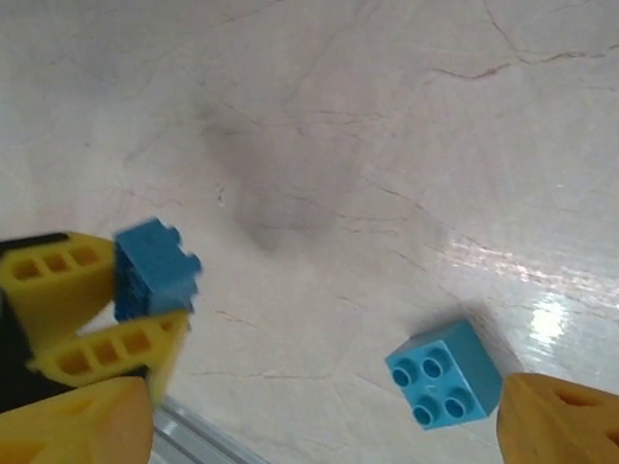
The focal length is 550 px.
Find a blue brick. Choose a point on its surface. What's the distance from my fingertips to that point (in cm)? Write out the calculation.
Where the fingertips would meet: at (322, 406), depth ≈ 9.3 cm
Blue brick: at (449, 379), depth ≈ 19.9 cm
Ahead = object depth − fingertip depth = 19.9 − 9.3 = 10.6 cm
Right of the fingertips ≈ 4.8 cm
Down from the fingertips ≈ 3.0 cm
Total distance = √(ahead² + right² + down²) = √(10.6² + 4.8² + 3.0²) = 12.0 cm
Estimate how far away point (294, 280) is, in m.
0.27
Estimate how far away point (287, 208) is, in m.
0.26
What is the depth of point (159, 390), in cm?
20.5
